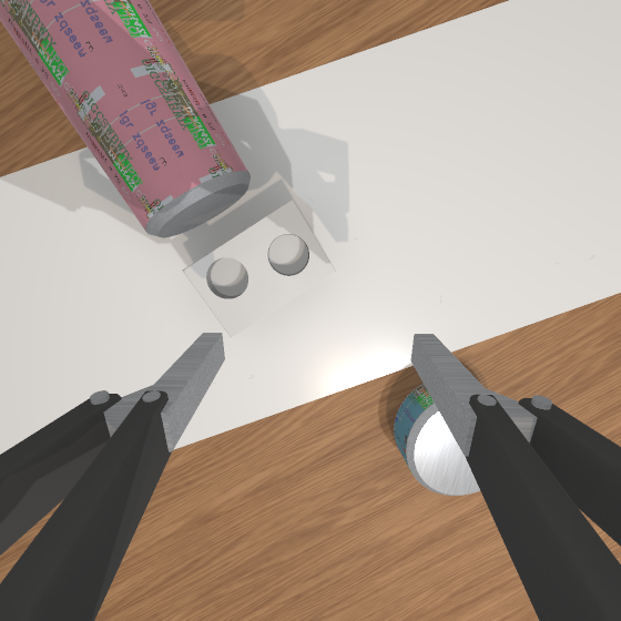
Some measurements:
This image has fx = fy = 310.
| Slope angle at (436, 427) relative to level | 0° |
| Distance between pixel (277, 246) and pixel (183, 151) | 3 in |
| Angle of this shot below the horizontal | 77° |
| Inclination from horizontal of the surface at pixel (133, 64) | 24° |
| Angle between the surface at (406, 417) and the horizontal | 90° |
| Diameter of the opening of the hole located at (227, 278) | 1 in |
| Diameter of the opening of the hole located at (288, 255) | 1 in |
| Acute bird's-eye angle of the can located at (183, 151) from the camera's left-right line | 60° |
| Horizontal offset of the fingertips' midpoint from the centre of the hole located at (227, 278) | 2 in |
